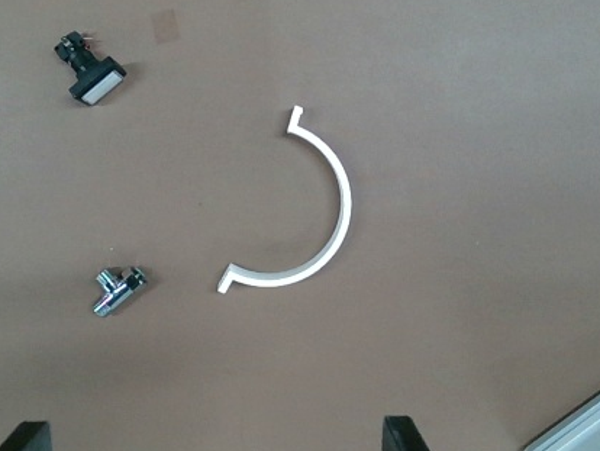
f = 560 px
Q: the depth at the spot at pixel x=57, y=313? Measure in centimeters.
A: Roughly 55.4 centimeters.
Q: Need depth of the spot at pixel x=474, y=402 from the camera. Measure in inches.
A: The depth is 23.7 inches.
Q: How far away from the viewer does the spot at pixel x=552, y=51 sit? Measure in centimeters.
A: Looks like 56.1 centimeters.
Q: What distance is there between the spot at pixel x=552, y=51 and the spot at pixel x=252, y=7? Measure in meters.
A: ~0.294 meters
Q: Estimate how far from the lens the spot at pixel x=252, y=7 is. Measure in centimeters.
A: 53.2 centimeters.
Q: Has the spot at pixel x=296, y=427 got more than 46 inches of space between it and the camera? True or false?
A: false
